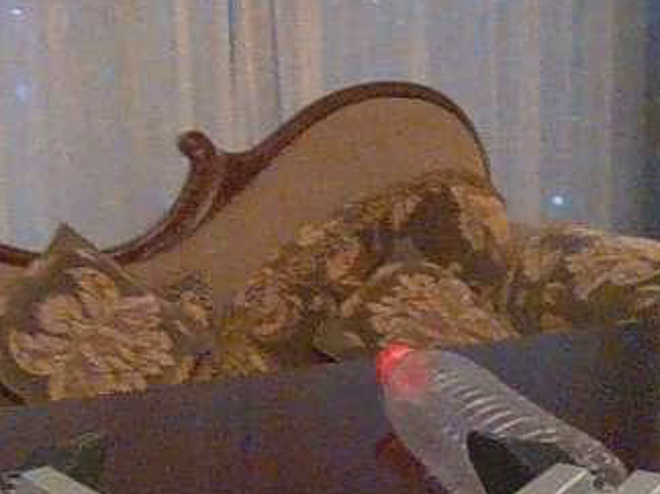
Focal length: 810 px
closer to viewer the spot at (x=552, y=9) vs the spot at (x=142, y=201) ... spot at (x=142, y=201)
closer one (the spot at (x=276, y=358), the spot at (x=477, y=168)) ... spot at (x=276, y=358)
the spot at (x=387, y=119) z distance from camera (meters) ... 2.0
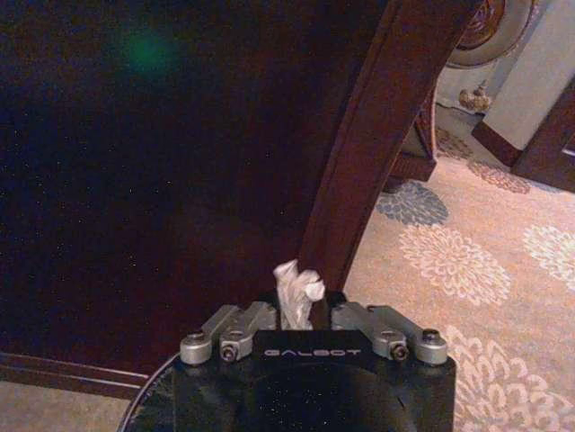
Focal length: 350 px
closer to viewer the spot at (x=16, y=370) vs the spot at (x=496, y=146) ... spot at (x=16, y=370)
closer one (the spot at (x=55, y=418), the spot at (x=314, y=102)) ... spot at (x=314, y=102)
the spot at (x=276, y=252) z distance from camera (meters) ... 0.4
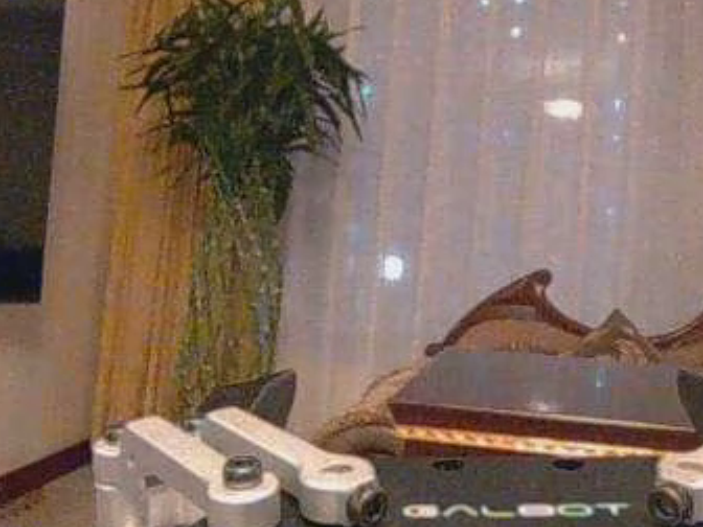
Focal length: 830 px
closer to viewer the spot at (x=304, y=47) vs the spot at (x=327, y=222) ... spot at (x=304, y=47)
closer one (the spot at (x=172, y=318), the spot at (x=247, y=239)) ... spot at (x=247, y=239)
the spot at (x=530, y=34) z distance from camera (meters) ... 3.1
